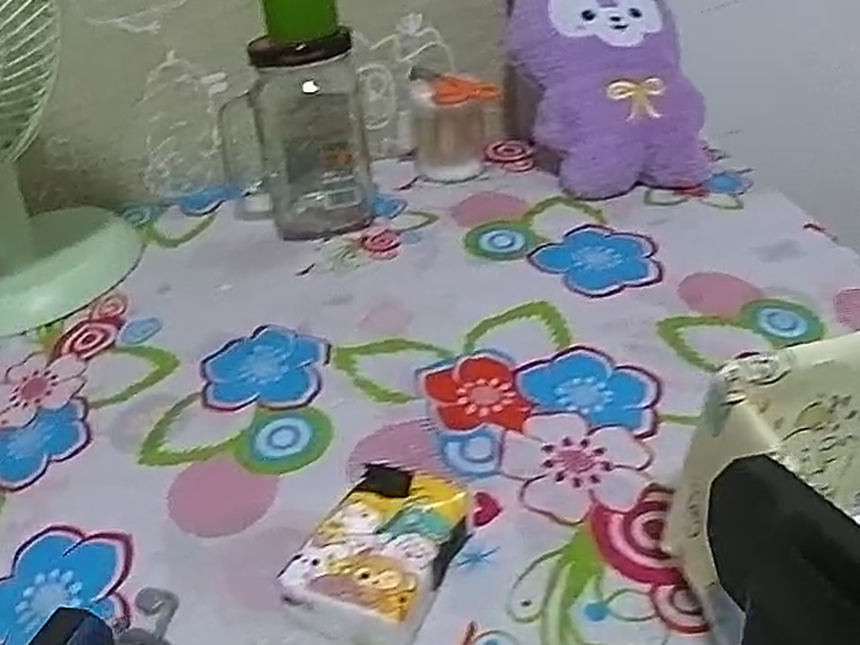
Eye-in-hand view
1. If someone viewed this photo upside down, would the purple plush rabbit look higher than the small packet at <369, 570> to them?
no
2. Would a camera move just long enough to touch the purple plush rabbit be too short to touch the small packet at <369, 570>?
no
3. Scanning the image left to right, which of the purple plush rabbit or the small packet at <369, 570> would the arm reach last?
the purple plush rabbit
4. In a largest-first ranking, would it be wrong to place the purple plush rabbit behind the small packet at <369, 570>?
yes
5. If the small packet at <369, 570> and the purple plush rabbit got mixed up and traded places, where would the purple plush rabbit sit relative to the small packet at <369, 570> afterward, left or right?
left
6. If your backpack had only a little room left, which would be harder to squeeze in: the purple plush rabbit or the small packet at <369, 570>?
the purple plush rabbit
